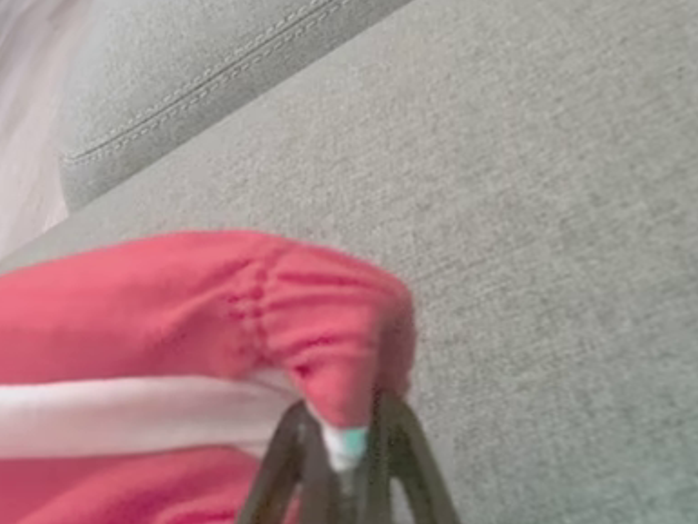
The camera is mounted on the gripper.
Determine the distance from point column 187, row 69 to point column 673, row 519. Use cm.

Straight line: 40.7 centimeters.

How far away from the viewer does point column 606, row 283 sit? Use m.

Somewhere near 0.141 meters.

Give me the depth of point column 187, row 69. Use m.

That's 0.474 meters.

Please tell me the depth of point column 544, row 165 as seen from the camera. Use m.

Maybe 0.171 meters.

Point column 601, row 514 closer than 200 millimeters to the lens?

Yes

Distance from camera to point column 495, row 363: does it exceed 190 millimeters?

No

